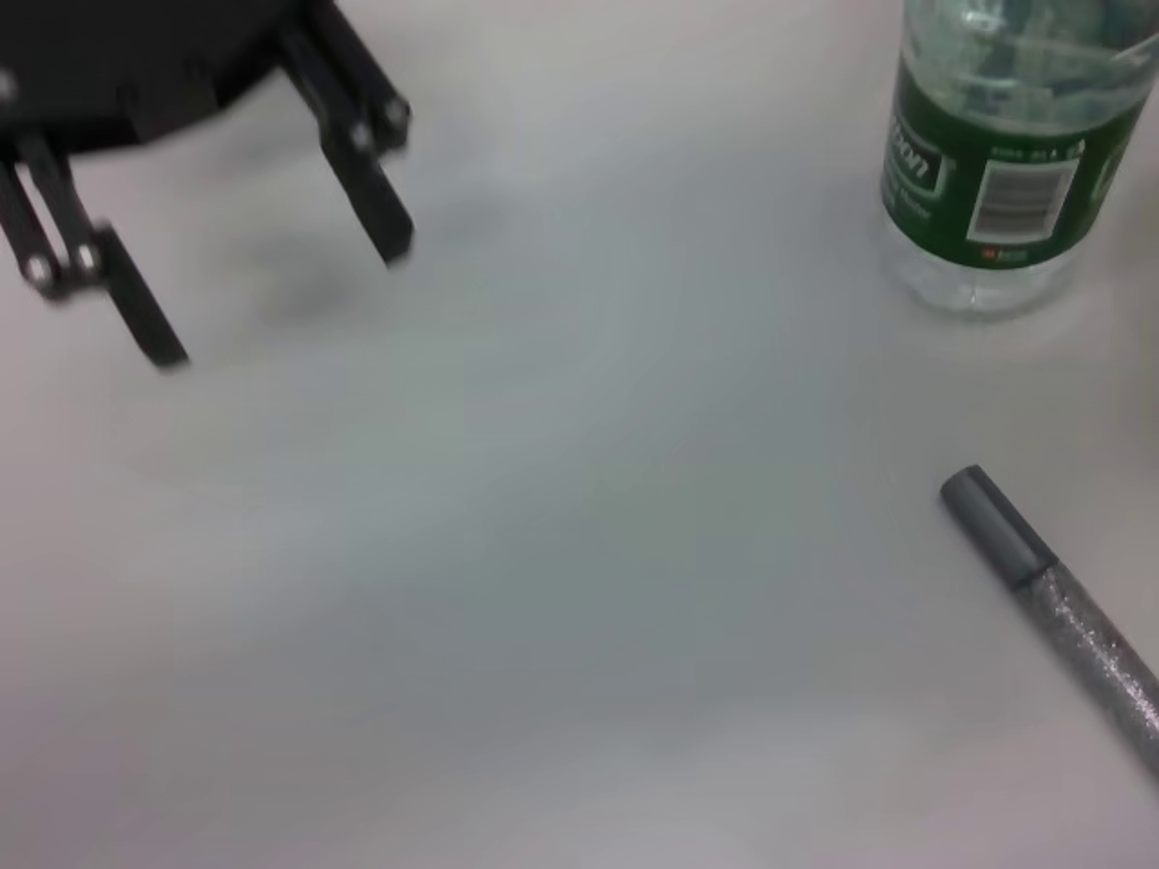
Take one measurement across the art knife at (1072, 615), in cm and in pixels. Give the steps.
Actual size ≈ 1.5 cm
Opposite edges: (1043, 638), (1092, 600)
Size in the image = √((1092 − 1043)² + (638 − 600)²) = 62 px
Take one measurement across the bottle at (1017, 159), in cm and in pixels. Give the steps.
Actual size ≈ 5.8 cm
Opposite edges: (882, 159), (1121, 159)
Size in the image = 1121 − 882 = 239 px
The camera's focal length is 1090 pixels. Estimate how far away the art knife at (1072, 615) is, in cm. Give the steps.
Distance = focal length × actual size / size in the image = 1090 × 1.5 / 62 = 26.4 cm
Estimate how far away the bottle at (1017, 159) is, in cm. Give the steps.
Distance = focal length × actual size / size in the image = 1090 × 5.8 / 239 = 26.5 cm
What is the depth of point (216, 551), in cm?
31.7
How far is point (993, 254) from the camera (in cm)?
28.9
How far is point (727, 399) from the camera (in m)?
0.318
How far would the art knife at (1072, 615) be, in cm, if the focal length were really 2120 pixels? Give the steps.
Distance = focal length × actual size / size in the image = 2120 × 1.5 / 62 = 51.3 cm
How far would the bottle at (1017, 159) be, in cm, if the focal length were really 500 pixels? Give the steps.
Distance = focal length × actual size / size in the image = 500 × 5.8 / 239 = 12.1 cm
